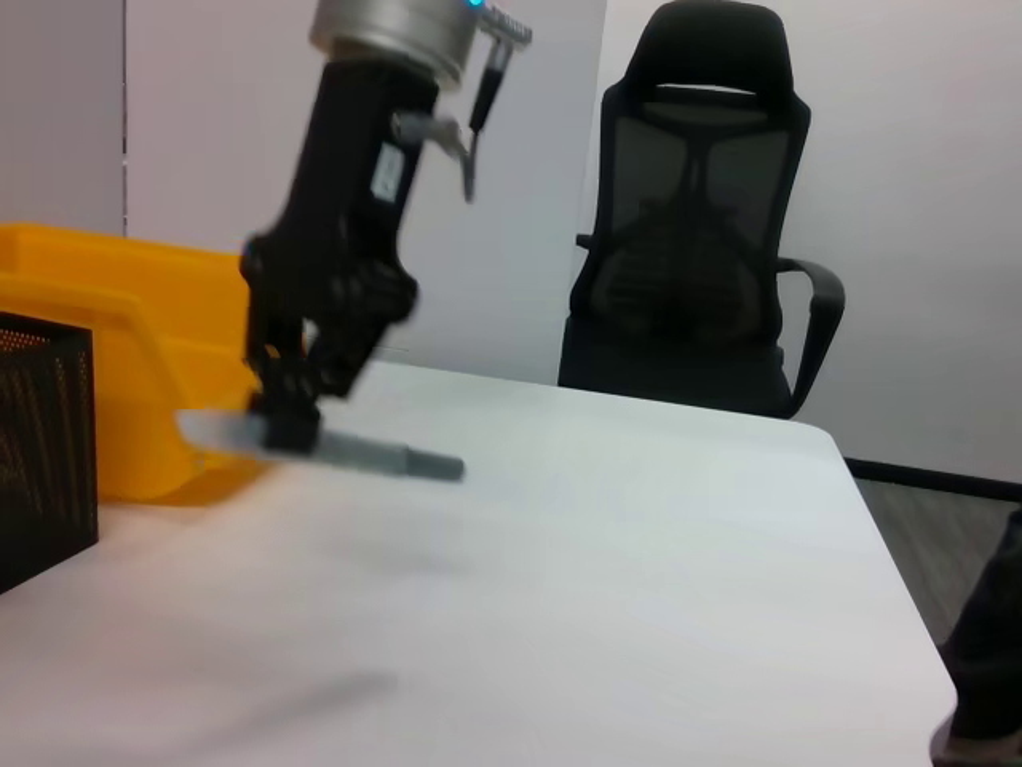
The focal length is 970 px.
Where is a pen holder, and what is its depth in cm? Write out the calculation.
Pixel: (48, 419)
Edges: (48, 323), (48, 568)
Size in pixels = 568 - 323 = 245 px
Actual size: about 11.5 cm
Distance = focal length * actual size / size in pixels = 970 * 11.5 / 245 = 45.5 cm
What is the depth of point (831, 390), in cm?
277.7
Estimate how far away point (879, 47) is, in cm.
247.5
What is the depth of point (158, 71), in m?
0.825
